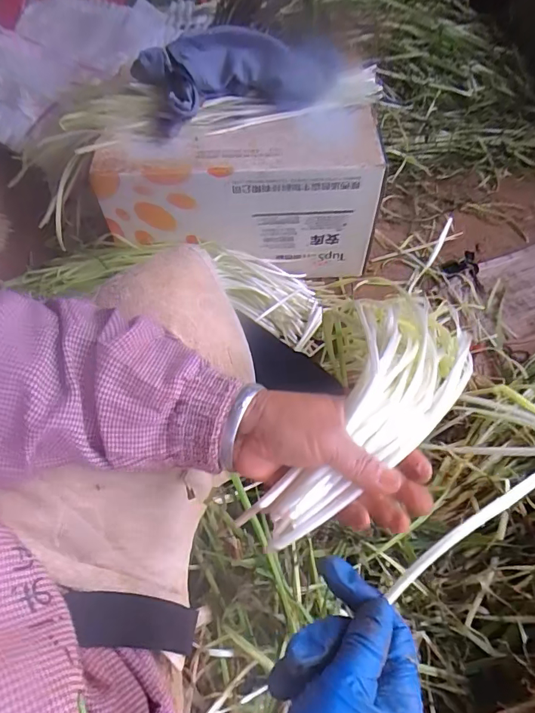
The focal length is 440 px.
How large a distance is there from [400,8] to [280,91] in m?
0.618

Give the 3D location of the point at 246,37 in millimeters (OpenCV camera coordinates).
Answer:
(-33, -493, 684)

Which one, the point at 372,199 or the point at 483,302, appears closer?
the point at 372,199

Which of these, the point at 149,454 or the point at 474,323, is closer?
the point at 149,454

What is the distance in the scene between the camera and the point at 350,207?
697 millimetres

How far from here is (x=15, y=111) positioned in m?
0.852

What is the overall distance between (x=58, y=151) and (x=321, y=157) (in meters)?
0.410

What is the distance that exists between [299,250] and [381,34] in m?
0.642

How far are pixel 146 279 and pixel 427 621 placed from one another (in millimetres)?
437

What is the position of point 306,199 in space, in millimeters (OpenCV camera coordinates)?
(59, -241, 680)

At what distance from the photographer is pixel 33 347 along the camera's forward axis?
0.835 ft

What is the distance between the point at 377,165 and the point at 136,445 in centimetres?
55.5

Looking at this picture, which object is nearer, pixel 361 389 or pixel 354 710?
pixel 354 710

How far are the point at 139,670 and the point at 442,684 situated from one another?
1.036ft

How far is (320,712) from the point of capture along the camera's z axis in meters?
0.194

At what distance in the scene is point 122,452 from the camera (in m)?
0.267

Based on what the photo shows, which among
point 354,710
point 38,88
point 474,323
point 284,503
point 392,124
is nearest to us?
point 354,710

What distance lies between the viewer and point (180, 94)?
2.038ft

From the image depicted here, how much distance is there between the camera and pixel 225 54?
0.676m

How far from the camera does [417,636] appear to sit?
1.489 feet

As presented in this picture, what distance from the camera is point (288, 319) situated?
712 millimetres

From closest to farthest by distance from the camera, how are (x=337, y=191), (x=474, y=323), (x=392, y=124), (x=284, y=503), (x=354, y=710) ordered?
(x=354, y=710) < (x=284, y=503) < (x=337, y=191) < (x=474, y=323) < (x=392, y=124)

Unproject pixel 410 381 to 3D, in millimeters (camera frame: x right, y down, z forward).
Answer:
(100, 18, 309)
